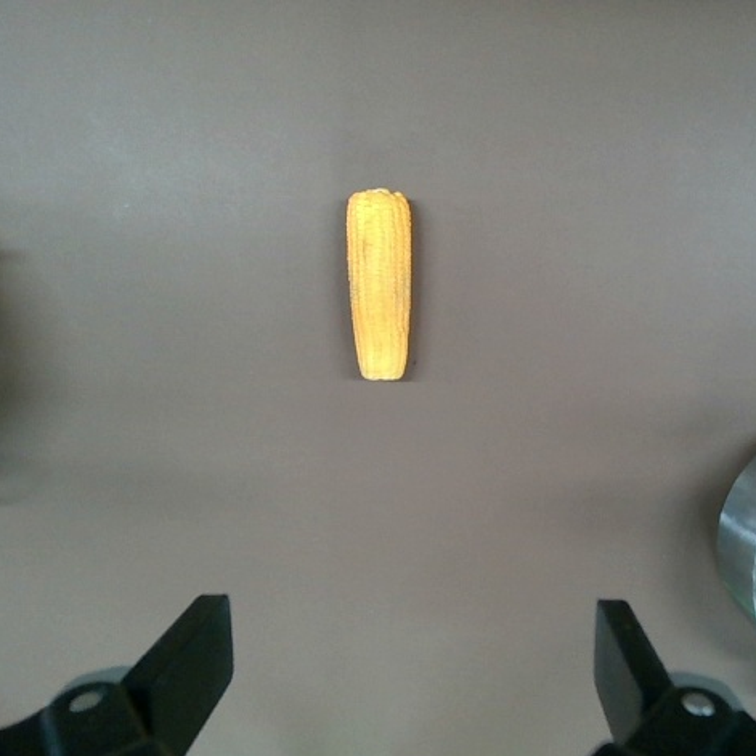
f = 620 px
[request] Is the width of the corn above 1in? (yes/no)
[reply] Yes.
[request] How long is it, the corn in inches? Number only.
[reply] 6.0
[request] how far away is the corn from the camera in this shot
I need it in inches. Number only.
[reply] 19.2
